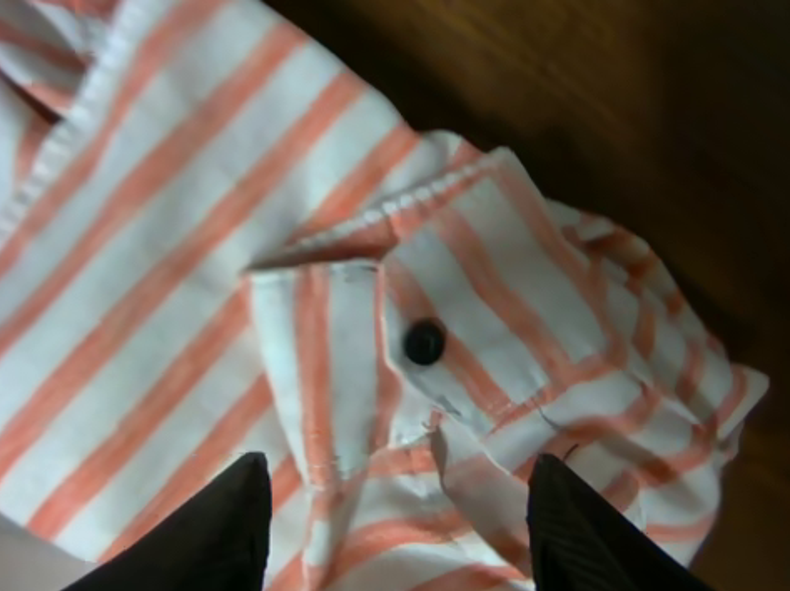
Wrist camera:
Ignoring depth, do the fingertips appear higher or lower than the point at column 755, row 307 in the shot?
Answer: Lower.
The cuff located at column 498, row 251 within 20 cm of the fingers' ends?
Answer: Yes.
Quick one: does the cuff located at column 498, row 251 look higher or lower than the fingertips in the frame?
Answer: Higher.
